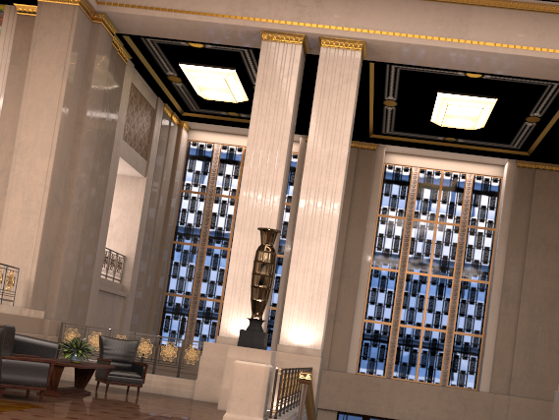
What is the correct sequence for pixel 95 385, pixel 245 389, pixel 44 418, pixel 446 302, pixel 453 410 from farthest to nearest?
pixel 446 302, pixel 453 410, pixel 95 385, pixel 245 389, pixel 44 418

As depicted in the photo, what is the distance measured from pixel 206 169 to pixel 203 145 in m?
0.65

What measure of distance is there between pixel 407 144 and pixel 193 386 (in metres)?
9.57

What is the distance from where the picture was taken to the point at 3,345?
9730 mm

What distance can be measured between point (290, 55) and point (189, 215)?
26.8ft

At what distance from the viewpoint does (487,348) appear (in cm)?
2043

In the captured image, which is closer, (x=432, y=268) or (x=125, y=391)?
(x=125, y=391)

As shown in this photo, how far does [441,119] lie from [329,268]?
577cm

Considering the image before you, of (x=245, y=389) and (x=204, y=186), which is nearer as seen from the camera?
(x=245, y=389)

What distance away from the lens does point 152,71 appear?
1885 centimetres

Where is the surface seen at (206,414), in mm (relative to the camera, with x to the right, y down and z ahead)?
(-973, 2728, 11396)

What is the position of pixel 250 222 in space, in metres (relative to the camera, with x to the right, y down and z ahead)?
(-0.49, 0.22, 14.64)

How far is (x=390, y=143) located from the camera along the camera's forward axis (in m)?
21.3

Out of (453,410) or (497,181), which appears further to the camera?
(497,181)

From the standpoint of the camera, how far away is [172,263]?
2218 centimetres

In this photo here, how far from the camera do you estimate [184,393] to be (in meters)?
14.1

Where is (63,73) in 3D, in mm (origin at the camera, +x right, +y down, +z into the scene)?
(-3568, -2235, 14690)

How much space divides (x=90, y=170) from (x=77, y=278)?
2.00 meters

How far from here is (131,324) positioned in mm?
19912

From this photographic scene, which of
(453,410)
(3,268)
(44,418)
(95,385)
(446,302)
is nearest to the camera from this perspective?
(44,418)

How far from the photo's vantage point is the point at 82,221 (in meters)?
15.6

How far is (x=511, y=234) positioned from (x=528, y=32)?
7.34 meters

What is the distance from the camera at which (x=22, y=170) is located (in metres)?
14.5
